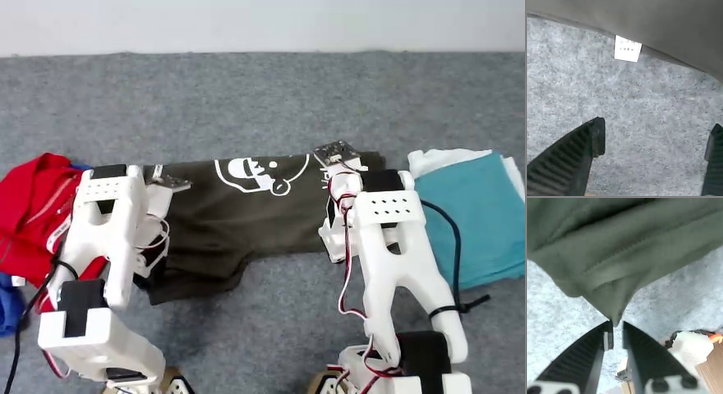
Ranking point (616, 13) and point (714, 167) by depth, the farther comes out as point (616, 13).
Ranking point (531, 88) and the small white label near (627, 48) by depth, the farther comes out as point (531, 88).
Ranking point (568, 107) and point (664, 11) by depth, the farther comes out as point (568, 107).
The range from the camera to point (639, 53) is 0.164 m.
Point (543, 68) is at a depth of 0.170 m.
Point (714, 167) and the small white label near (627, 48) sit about 0.083 m from each other.
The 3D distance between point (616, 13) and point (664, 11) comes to 0.028 m.
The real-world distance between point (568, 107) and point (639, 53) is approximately 0.068 m.
